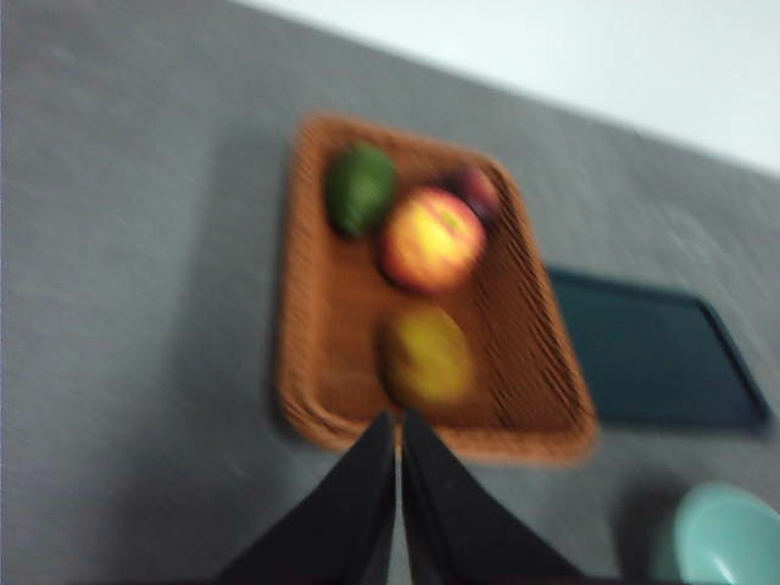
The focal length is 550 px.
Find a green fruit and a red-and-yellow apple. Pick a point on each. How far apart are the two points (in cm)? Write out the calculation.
Green fruit: pixel (360, 188), depth ~ 40.8 cm
Red-and-yellow apple: pixel (429, 238), depth ~ 38.1 cm
Difference across the image ~ 6.4 cm
Depth difference = 40.8 - 38.1 = 2.7 cm
Total distance = sqrt(difference across the image**2 + depth difference**2) = sqrt(6.4**2 + 2.7**2) = 6.9 cm
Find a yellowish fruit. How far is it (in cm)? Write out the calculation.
Pixel: (427, 354)
Edges: (408, 311), (439, 404)
Span in pixels = sqrt((439 - 408)**2 + (404 - 311)**2) = 98 px
Physical span ~ 6.2 cm
Distance from the camera = focal length * physical span / span in pixels = 550 * 6.2 / 98 = 34.8 cm
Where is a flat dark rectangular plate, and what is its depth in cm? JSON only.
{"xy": [652, 358], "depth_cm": 49.7}
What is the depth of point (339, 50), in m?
0.648
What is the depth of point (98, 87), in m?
0.455
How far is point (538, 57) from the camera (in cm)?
74.0
